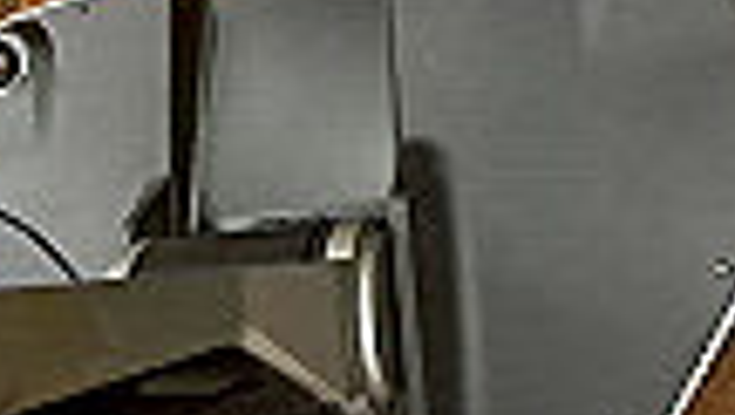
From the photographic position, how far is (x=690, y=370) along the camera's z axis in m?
0.34

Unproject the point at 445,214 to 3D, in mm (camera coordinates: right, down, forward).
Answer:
(49, 4, 385)

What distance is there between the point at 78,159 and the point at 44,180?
0.04 meters

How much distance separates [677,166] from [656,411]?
0.14 meters

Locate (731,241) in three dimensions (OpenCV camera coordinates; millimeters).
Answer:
(203, 19, 348)

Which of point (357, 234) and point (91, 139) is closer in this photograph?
point (357, 234)

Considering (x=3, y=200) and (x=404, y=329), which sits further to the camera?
(x=3, y=200)

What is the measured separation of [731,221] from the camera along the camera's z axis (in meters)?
0.35

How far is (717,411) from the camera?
23.56 inches

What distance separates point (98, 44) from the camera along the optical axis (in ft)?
1.72

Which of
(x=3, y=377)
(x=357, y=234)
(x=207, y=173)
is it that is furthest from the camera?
(x=207, y=173)

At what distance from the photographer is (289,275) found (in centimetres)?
28.2

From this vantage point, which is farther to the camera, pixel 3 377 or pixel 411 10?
pixel 411 10

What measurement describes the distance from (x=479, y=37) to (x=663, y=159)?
13.7 centimetres

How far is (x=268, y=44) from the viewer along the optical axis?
1.660ft

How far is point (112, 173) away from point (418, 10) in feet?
0.91

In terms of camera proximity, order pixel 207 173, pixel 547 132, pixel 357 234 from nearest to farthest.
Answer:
pixel 357 234 < pixel 547 132 < pixel 207 173

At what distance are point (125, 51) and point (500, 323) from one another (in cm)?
37.6

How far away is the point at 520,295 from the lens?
366mm

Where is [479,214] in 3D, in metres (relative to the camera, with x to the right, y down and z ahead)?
(0.069, 0.004, 0.381)

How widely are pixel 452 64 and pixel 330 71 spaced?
0.11 metres

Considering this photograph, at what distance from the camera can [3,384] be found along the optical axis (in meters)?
0.14

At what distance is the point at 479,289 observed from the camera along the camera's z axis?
0.37 m
